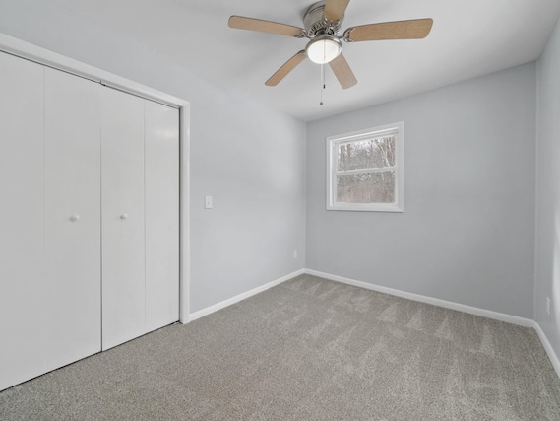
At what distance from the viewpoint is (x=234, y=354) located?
1.78m

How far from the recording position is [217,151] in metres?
2.49

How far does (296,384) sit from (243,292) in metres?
1.44

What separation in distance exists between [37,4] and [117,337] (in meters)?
2.29

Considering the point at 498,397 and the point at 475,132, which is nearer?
the point at 498,397

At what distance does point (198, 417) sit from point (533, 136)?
3312 millimetres

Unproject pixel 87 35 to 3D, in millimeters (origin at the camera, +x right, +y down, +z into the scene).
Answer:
(-1332, -1210, 1636)

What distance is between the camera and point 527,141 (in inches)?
84.9

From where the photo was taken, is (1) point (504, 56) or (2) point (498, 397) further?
(1) point (504, 56)

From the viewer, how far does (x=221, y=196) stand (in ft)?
8.37

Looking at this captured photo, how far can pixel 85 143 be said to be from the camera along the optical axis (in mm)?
1651

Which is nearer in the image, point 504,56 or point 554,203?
point 554,203

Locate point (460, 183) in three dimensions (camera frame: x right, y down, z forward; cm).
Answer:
(187, -28, 249)

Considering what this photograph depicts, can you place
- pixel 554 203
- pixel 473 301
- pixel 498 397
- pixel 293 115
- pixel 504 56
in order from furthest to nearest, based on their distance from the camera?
pixel 293 115
pixel 473 301
pixel 504 56
pixel 554 203
pixel 498 397

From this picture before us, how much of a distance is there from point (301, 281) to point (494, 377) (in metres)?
2.16

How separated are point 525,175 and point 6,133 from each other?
388cm

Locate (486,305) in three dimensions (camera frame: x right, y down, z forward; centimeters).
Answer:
(203, 93, 236)

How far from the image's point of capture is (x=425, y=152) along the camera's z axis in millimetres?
2692

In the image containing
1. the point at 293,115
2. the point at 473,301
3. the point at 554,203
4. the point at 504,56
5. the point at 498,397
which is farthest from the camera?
the point at 293,115

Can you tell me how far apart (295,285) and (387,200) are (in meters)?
1.64

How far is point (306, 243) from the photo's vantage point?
379 centimetres

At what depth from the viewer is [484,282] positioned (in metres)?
2.37

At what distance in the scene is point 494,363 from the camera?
167 centimetres
